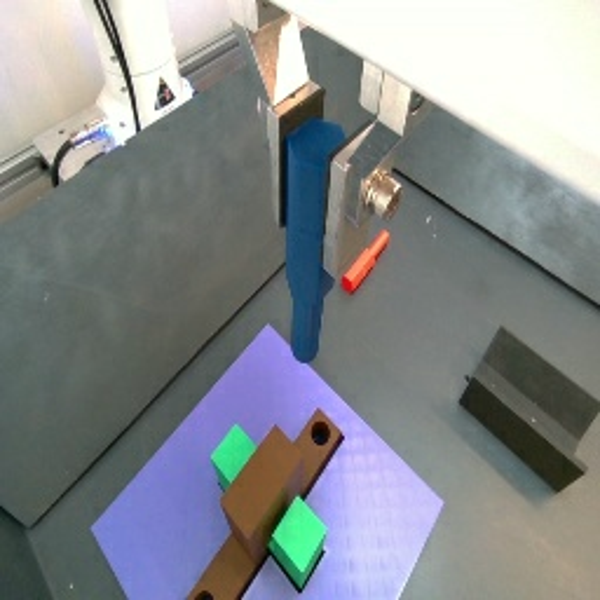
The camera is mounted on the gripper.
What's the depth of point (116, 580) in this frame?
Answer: 35.6 cm, roughly.
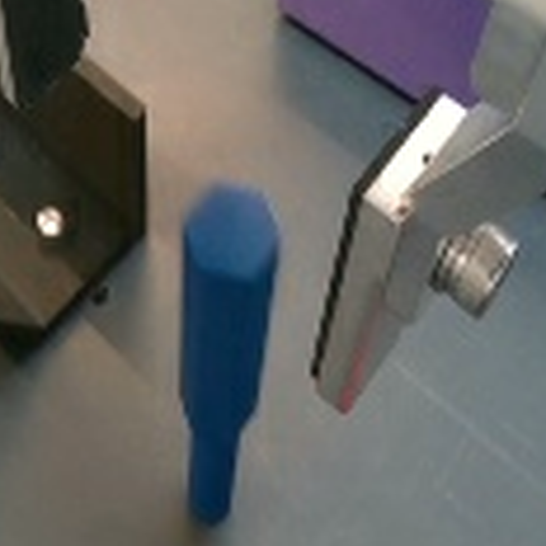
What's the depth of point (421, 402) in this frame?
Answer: 27.1 cm, roughly.
